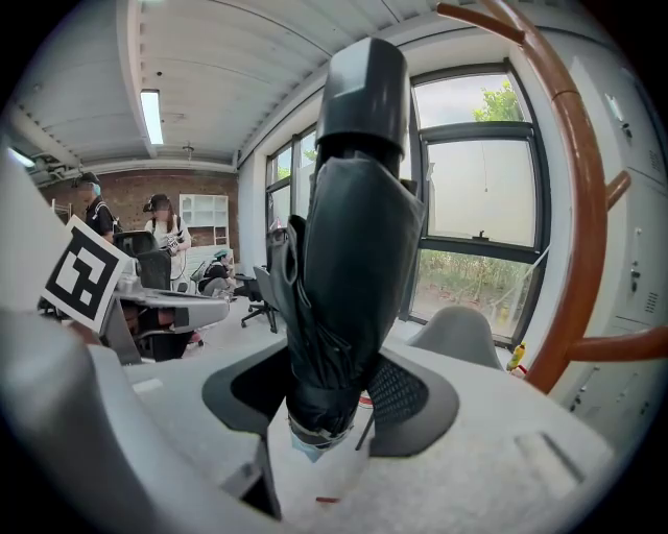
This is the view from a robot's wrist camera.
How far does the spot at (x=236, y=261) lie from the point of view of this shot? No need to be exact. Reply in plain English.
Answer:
Close to 132 inches.
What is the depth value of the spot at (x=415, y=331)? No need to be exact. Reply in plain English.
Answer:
The depth is 43 inches.
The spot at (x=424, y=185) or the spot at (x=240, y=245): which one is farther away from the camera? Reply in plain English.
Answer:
I think the spot at (x=240, y=245).
